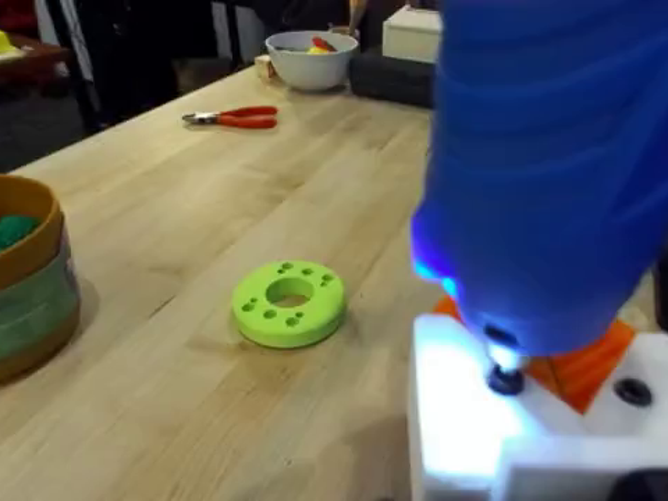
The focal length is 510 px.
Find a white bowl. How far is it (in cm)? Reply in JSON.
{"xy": [309, 57], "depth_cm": 79.0}
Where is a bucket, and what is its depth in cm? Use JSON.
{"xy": [4, 301], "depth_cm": 31.3}
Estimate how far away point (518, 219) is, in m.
0.096
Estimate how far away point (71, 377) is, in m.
0.351
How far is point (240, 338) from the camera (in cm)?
38.8
